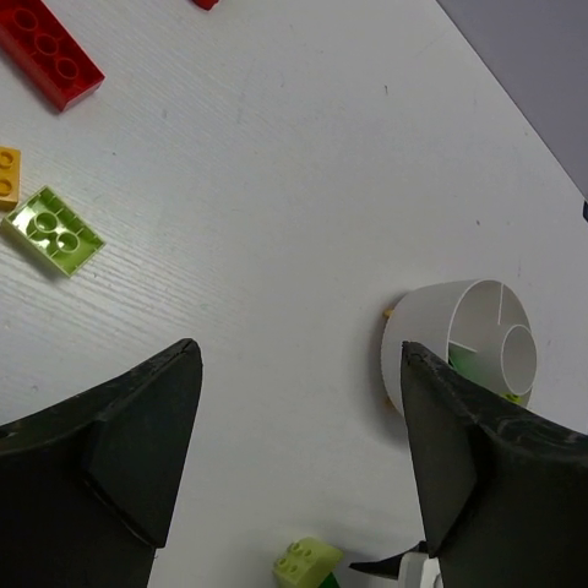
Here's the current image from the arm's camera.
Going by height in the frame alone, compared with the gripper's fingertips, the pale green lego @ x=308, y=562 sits lower.
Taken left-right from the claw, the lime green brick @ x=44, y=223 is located 16 centimetres to the left.
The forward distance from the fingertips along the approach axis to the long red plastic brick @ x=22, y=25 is 23 centimetres.
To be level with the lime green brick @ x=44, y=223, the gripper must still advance 14 centimetres.
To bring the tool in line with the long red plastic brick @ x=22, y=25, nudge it left.
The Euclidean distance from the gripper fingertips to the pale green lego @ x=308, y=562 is 30 centimetres.
